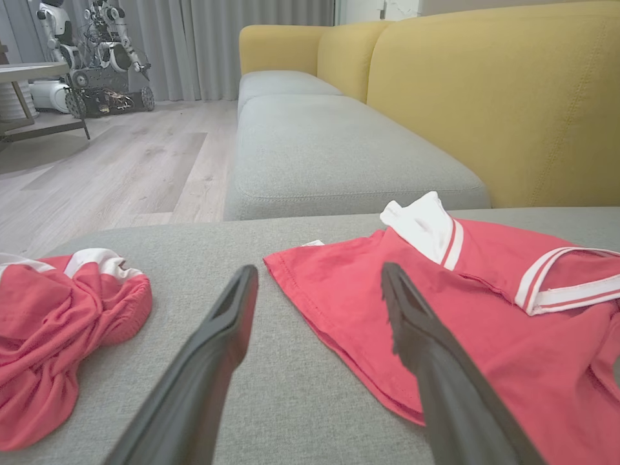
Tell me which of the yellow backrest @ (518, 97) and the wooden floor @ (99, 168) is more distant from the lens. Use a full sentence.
Looking at the yellow backrest @ (518, 97) and the wooden floor @ (99, 168), the one further back is the wooden floor.
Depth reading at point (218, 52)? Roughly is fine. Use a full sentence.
The distance between the camera and point (218, 52) comes out to 3.3 m.
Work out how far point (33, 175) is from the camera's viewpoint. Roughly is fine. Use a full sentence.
From the viewpoint of this photo, point (33, 175) is 1.6 m away.
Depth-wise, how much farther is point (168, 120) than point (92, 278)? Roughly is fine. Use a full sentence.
The depth offset of point (168, 120) relative to point (92, 278) is 2.4 m.
